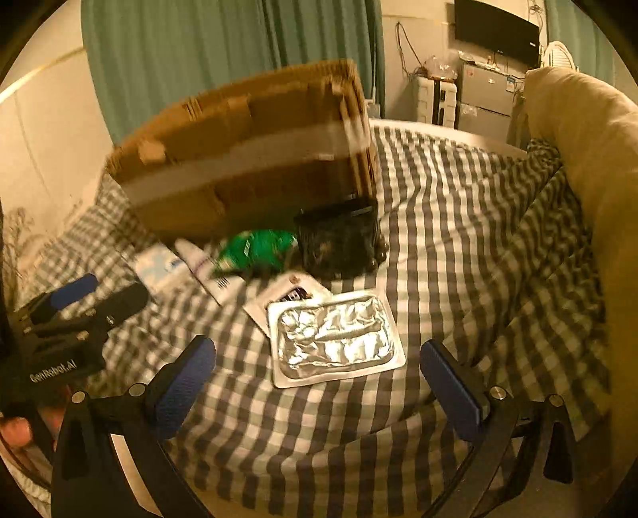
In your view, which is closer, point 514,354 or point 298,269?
point 514,354

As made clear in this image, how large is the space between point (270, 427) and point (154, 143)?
0.768 feet

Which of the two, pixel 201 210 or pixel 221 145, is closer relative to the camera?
pixel 221 145

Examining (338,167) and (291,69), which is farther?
(291,69)

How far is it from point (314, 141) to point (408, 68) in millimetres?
1877

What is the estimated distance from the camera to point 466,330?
0.143 m

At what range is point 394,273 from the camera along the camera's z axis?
0.677 ft

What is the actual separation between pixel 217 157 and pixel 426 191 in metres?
0.223

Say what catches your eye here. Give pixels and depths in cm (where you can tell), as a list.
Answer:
- silver foil blister pack (333, 339): 17.4 cm
- small fridge (484, 96): 98.2 cm
- brown cardboard box (247, 159): 18.1 cm
- green packet (255, 249): 21.3 cm
- beige cushion (590, 167)

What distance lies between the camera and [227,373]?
0.168 m

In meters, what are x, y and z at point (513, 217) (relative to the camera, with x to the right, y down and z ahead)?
(0.218, -0.055, 0.205)

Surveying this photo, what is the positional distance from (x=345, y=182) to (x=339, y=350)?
13.8cm

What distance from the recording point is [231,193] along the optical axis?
0.687 feet

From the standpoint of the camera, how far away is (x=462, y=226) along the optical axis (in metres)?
0.221

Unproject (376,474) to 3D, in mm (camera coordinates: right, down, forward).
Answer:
(35, 124, 105)

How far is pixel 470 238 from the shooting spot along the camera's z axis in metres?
0.205

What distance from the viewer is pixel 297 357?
16.8 cm

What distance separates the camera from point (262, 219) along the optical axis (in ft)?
0.783
